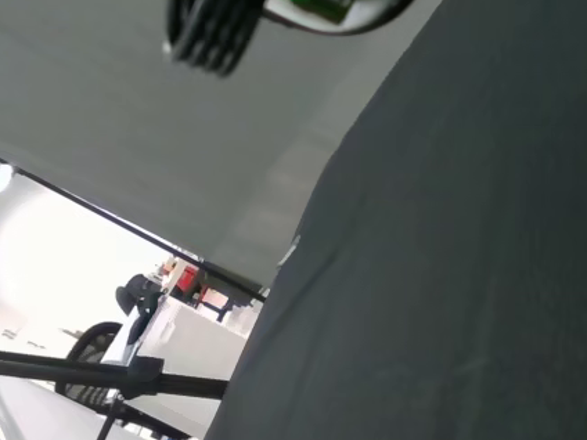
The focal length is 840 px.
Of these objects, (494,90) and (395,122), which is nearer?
(494,90)

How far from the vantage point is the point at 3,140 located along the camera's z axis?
149.3 centimetres

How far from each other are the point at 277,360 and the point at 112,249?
481.6 cm

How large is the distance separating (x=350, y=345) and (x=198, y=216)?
1.09m

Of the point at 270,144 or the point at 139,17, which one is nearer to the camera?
the point at 139,17

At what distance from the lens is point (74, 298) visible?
203.98 inches

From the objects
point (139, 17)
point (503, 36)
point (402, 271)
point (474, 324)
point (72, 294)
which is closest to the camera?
point (474, 324)

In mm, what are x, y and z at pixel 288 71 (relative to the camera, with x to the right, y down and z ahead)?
(-7, -212, 1209)

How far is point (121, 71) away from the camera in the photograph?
129.4 centimetres

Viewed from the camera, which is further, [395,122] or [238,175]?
[238,175]

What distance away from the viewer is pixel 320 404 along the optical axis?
442mm

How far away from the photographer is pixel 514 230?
1.034 feet

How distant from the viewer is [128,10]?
1.20 m

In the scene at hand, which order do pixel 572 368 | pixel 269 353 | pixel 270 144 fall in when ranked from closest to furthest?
pixel 572 368, pixel 269 353, pixel 270 144

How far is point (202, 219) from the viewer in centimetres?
151.8

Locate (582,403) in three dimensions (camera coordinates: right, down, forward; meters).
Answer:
(0.073, 0.046, 0.209)

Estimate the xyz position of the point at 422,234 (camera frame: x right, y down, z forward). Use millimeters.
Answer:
(67, 7, 432)

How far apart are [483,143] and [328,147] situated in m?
0.89

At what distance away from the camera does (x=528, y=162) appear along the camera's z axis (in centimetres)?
34.1

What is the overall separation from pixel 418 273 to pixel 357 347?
0.188 ft

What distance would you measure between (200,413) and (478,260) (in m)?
2.32

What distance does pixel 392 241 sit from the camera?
485mm

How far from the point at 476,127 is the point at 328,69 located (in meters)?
0.77
